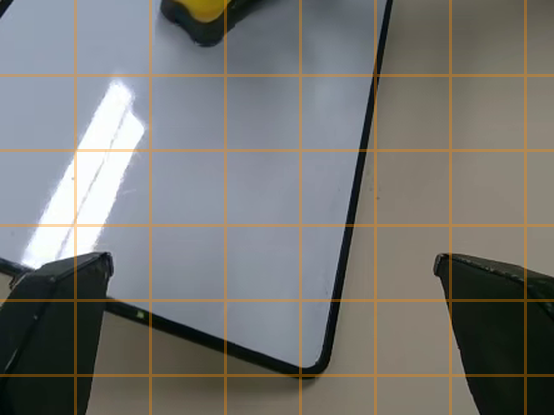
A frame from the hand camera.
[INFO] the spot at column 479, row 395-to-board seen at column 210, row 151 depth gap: 103 mm
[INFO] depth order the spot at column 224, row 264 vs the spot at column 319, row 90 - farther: The spot at column 319, row 90
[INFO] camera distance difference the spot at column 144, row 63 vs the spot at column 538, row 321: 116 mm
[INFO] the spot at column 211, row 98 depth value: 201 mm
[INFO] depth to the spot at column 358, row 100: 236 mm
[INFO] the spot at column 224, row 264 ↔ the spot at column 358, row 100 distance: 109 mm
